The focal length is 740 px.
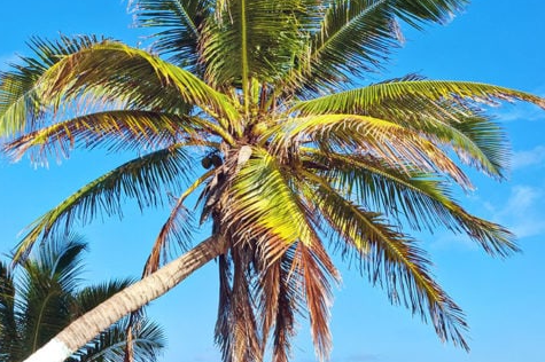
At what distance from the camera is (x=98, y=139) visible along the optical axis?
9.19 meters

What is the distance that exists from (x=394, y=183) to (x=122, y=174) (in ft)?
11.5

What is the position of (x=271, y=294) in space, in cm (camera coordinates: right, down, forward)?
(-1, 131, 845)

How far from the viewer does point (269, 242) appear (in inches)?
293

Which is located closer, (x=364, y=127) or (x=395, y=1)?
(x=364, y=127)

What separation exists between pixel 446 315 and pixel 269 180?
2952 millimetres

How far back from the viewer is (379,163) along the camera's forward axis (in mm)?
9290

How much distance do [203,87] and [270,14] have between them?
1248 mm

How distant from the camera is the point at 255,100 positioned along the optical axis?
924 cm

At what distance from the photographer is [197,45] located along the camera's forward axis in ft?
31.4

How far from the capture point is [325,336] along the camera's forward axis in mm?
8496

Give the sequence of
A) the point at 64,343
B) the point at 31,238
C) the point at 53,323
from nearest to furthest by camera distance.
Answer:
the point at 64,343
the point at 31,238
the point at 53,323

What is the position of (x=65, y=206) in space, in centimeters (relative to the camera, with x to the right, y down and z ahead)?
(-257, 33, 934)

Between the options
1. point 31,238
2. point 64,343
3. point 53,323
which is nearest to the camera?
point 64,343

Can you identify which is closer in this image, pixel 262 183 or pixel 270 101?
pixel 262 183

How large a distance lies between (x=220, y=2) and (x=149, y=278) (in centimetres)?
309

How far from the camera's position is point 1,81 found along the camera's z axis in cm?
922

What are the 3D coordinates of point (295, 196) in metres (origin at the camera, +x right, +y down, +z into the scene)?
(0.26, 0.18, 8.51)

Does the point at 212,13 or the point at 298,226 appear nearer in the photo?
the point at 298,226

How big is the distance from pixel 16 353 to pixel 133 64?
5.23 metres

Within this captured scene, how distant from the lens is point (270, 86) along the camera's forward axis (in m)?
9.49

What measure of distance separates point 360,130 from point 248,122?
1.70 metres

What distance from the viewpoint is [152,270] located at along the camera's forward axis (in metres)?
9.08
